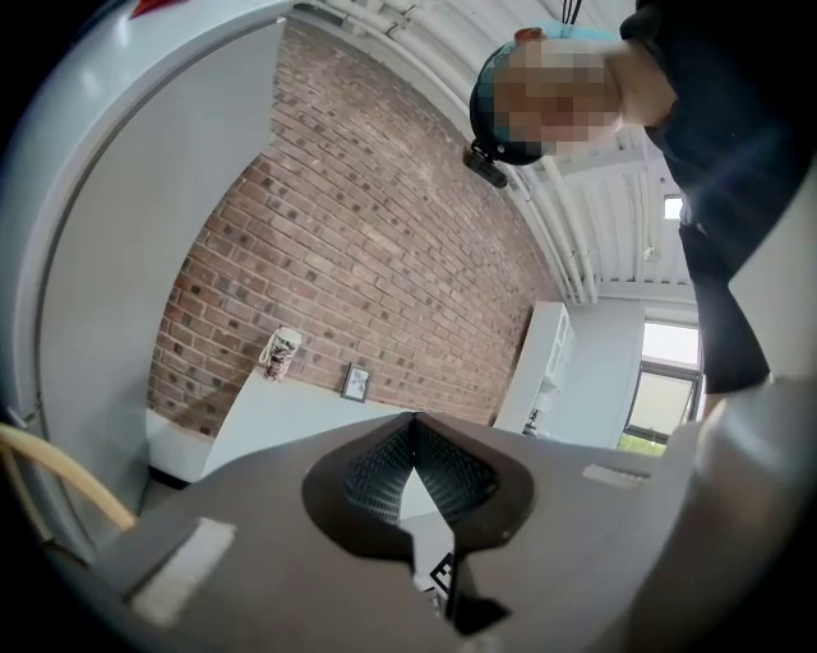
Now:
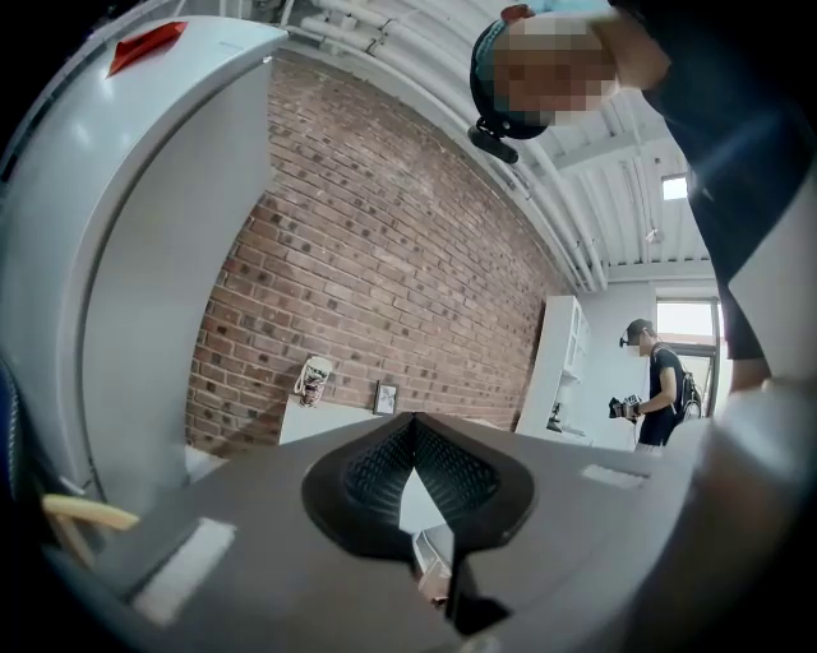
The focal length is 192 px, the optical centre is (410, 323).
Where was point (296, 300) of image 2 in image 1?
[275, 267]
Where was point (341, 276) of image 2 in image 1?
[324, 248]
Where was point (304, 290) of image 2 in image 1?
[284, 257]
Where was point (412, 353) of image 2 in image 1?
[390, 339]
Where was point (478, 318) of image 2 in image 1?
[462, 312]
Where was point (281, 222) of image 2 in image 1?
[271, 186]
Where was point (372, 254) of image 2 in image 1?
[359, 230]
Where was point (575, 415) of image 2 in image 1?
[551, 423]
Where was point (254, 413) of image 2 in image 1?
[218, 382]
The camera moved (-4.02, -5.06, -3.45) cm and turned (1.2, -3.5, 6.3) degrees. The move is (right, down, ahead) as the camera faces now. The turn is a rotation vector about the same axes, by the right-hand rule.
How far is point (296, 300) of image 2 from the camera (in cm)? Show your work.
Same point in image 1: (275, 267)
Lens distortion: too large to triangulate
Estimated depth ≈ 66.4 cm
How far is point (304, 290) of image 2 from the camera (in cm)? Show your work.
Same point in image 1: (284, 257)
Lens distortion: too large to triangulate
Estimated depth ≈ 67.6 cm
